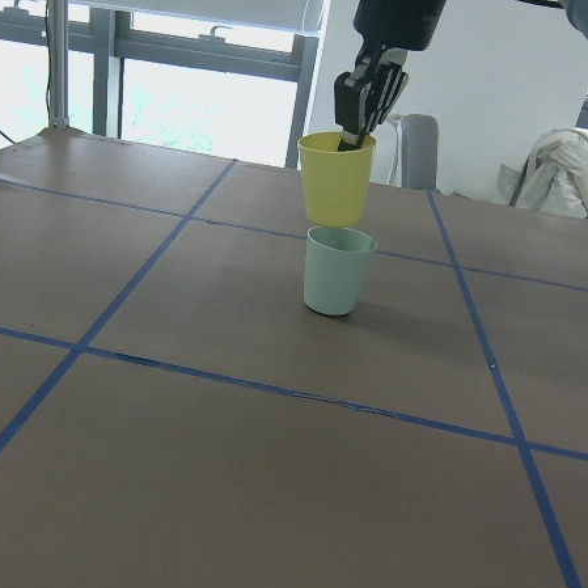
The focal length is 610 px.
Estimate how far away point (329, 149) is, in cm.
64.5
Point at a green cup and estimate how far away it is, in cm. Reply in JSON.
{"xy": [338, 270], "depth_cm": 65.2}
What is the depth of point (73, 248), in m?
0.752
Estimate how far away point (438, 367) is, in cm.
61.4
